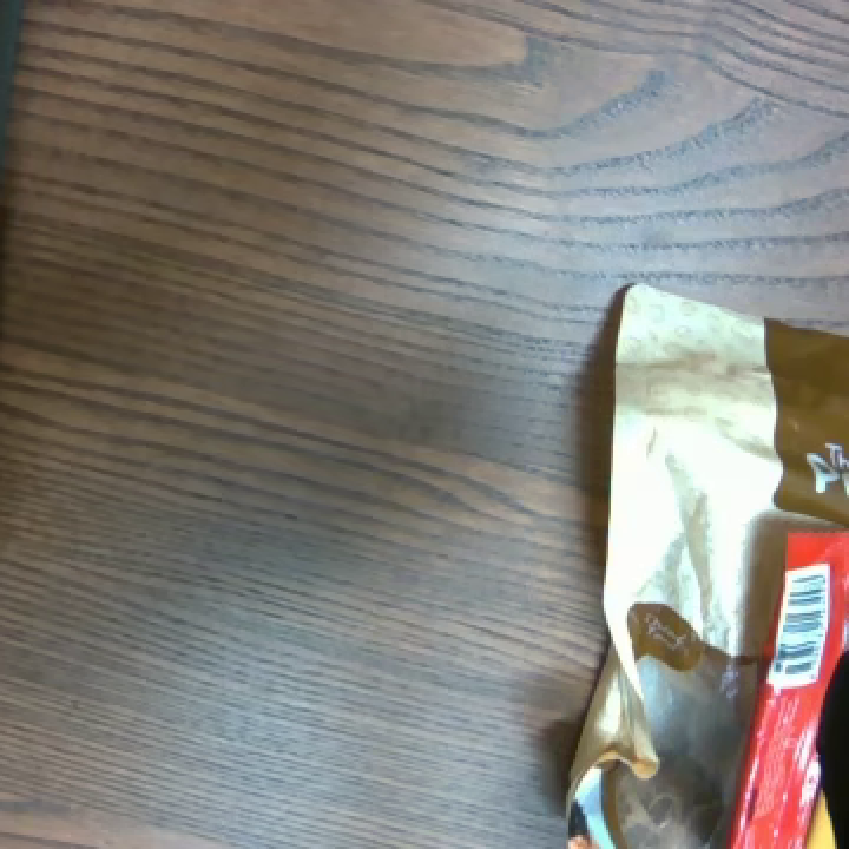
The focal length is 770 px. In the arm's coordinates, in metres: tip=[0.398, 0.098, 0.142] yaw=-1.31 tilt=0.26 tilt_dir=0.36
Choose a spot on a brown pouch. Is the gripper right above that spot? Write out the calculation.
Brown pouch: pixel (793, 428)
Spot straight below the gripper: (387, 440)
Gap right in the picture: about 0.113 m
Gap up in the picture: about 0.010 m
Picture right, in the arm's axes = (cos(yaw), sin(yaw)) = (cos(-1.31), sin(-1.31)) = (0.258, -0.966)
Picture up, in the arm's axes = (-sin(yaw), cos(yaw)) = (0.966, 0.258)
Move = gap right * picture right + gap up * picture up = 0.113 * (0.258, -0.966) + 0.010 * (0.966, 0.258) = (0.039, -0.107) m
Goal = tip + move = (0.398, 0.098) + (0.039, -0.107) = (0.437, -0.009) m
Distance to move = sqrt(0.039^2 + (-0.107)^2) = 0.114 m
Lined up (within 0.02 m)? 0.114 >= 0.02, so no
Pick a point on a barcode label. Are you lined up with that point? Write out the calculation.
Barcode label: pixel (805, 593)
Spot straight below the gripper: (387, 440)
Gap right in the picture: about 0.110 m
Gap up in the picture: about -0.029 m
Picture right, in the arm's axes = (cos(yaw), sin(yaw)) = (cos(-1.31), sin(-1.31)) = (0.258, -0.966)
Picture up, in the arm's axes = (-sin(yaw), cos(yaw)) = (0.966, 0.258)
Move = gap right * picture right + gap up * picture up = 0.110 * (0.258, -0.966) + (-0.029) * (0.966, 0.258) = (0.000, -0.114) m
Goal = tip + move = (0.398, 0.098) + (0.000, -0.114) = (0.398, -0.016) m
Distance to move = sqrt(0.000^2 + (-0.114)^2) = 0.114 m
Lined up (within 0.02 m)? 0.114 >= 0.02, so no
